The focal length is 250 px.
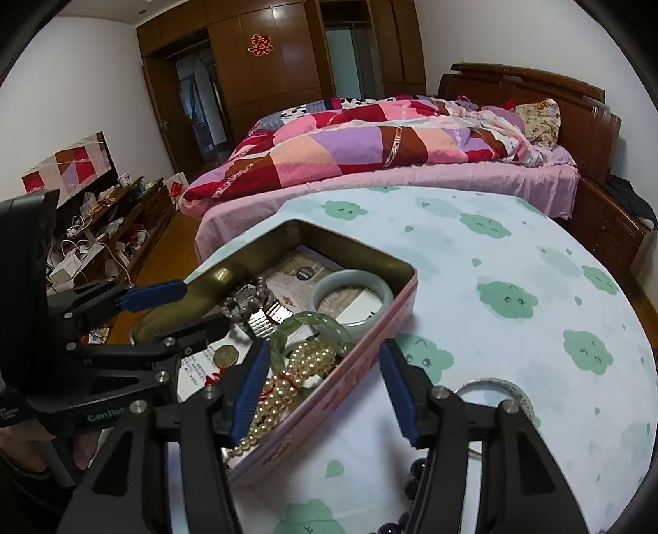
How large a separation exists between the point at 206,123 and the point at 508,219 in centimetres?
499.4

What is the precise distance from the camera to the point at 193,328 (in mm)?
133

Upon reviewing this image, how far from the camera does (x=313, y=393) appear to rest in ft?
0.40

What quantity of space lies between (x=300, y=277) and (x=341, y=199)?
161 millimetres

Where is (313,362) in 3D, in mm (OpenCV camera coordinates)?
(-5, 54, 159)

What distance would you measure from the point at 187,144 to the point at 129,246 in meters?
2.42

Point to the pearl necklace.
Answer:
(288, 384)

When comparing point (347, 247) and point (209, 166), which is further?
point (209, 166)

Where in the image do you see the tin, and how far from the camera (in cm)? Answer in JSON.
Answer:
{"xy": [362, 366], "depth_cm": 15.5}

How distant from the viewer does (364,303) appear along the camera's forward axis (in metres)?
0.22

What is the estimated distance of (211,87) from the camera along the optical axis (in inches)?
129.83

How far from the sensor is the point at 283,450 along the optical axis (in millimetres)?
121

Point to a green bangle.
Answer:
[317, 320]

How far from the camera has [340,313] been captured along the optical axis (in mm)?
215

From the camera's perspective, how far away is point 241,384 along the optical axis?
0.08 m

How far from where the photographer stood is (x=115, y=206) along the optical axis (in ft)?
4.43

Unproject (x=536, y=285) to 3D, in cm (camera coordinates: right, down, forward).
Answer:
(22.1, 0.5, 18.8)

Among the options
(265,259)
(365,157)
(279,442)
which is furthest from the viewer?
(365,157)

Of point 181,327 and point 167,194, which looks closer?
point 181,327

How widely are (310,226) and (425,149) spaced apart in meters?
0.81
